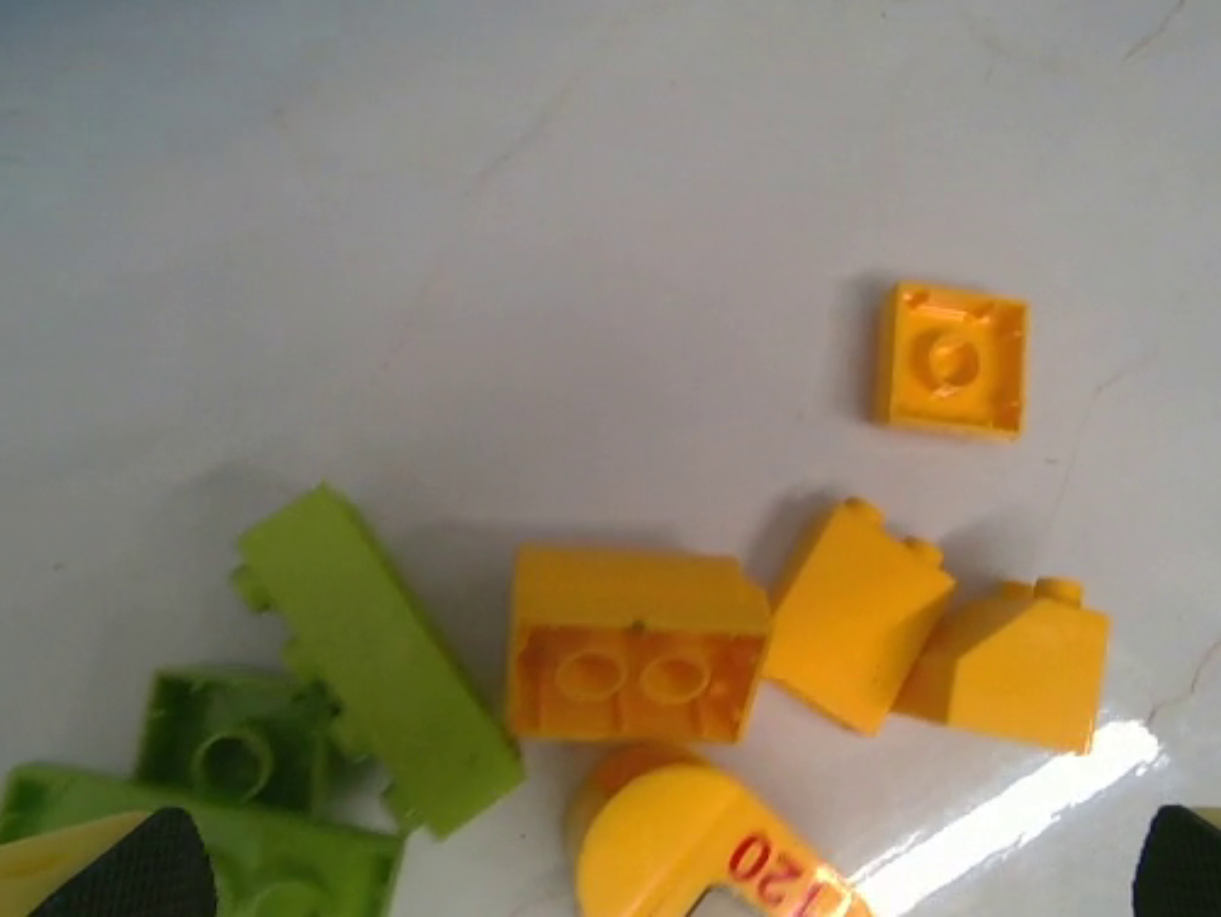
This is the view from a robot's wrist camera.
To end up at the green lego near (314, 565), should the yellow brick near (859, 594) be nudged left or right? Answer: Left.
To land on the green lego near (314, 565), should the green brick near (239, 735) move up or down on screen? Answer: Up.
Is the green lego near (314, 565) narrower than a width of 4 cm? Answer: Yes.
Is the measured width of the yellow brick near (859, 594) below 7 cm? Answer: Yes.
Considering only horizontal position, should the green brick near (239, 735) be moved right or left to be centred in the frame? Answer: Right.
For the green brick near (239, 735) to reach the yellow brick near (859, 594), which vertical direction in the image does it need to move? Answer: Up.
